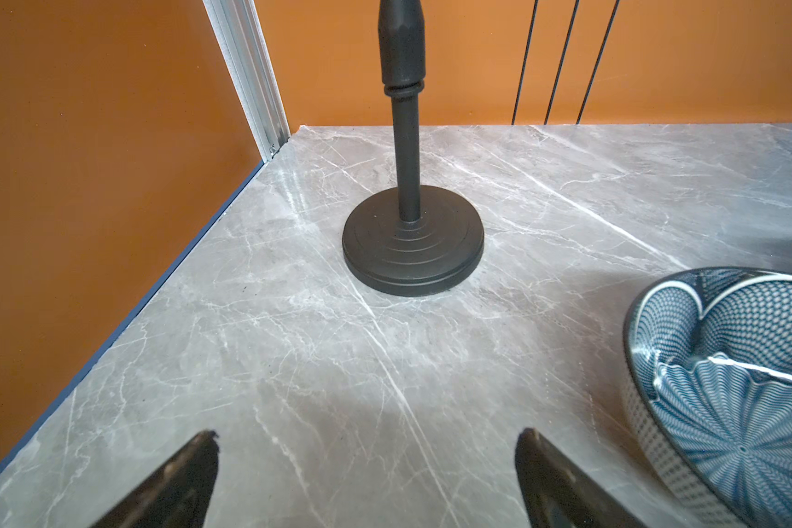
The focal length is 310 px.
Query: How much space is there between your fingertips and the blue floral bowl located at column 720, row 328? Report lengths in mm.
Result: Something like 179 millimeters.
